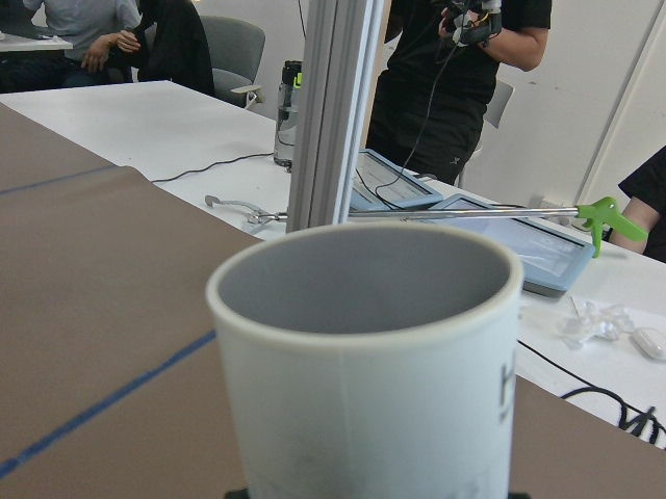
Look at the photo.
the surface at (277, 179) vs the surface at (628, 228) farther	the surface at (277, 179)
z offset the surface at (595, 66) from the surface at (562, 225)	95.9cm
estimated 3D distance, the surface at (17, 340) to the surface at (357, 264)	40.5cm
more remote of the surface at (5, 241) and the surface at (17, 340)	the surface at (5, 241)
